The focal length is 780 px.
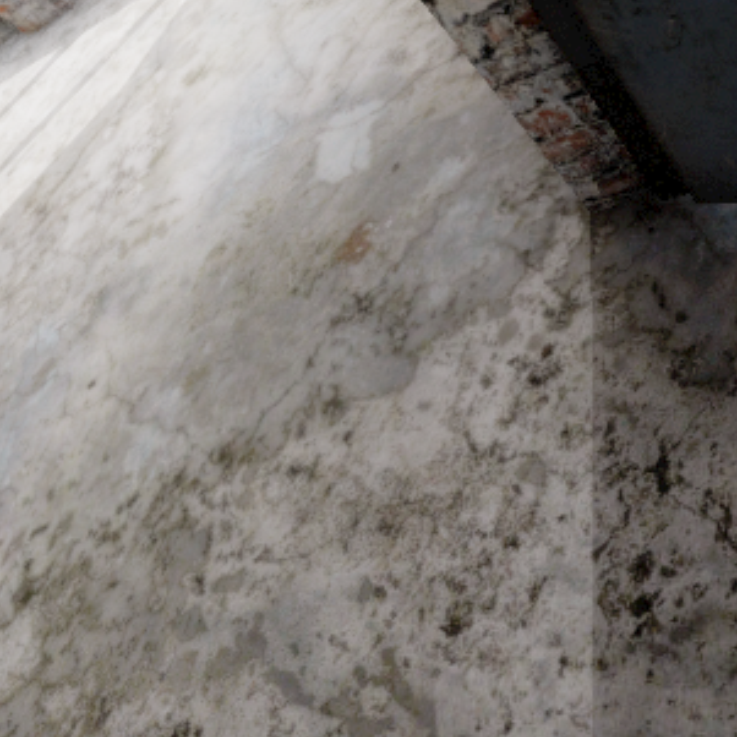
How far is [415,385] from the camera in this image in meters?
2.17

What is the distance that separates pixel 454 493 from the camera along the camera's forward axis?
76.2 inches

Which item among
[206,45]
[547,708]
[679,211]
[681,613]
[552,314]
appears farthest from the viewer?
[206,45]

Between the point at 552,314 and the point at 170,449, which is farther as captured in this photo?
the point at 170,449

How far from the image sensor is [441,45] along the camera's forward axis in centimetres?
283

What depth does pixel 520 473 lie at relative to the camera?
1.83 metres

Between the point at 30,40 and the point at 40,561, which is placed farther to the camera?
the point at 30,40

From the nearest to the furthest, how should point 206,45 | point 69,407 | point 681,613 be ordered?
1. point 681,613
2. point 69,407
3. point 206,45

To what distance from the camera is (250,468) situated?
2.47 metres

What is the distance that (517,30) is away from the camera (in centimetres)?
152

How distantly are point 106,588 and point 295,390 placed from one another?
2.67ft

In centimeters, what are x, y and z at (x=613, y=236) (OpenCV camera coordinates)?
(64, -34, 193)

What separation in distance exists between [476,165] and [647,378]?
39.7 inches

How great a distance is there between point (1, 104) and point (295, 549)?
5286 mm

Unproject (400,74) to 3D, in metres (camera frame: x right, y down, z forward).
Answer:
(0.13, -1.14, 2.92)

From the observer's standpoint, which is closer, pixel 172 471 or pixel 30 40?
pixel 172 471

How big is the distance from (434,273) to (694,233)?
799mm

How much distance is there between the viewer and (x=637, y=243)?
6.13 ft

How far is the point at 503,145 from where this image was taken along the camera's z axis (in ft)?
7.74

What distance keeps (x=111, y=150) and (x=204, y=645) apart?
2.97m

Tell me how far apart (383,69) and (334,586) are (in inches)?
77.3

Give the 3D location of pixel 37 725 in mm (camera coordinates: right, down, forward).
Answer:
(-882, 968, 2573)

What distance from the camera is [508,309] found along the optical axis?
2.06 m
